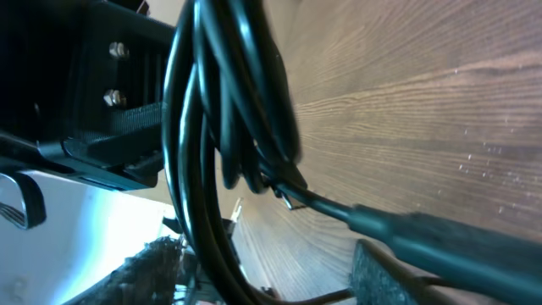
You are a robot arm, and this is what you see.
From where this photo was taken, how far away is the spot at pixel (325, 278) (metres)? 0.364 metres
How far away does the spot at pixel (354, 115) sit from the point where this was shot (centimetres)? 40.7 centimetres
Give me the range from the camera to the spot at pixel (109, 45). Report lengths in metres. 0.104 metres
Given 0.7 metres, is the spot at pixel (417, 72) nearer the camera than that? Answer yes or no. Yes
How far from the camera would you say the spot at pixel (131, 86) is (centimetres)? 10.5 centimetres
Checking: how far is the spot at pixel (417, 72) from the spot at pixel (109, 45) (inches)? 12.2 inches
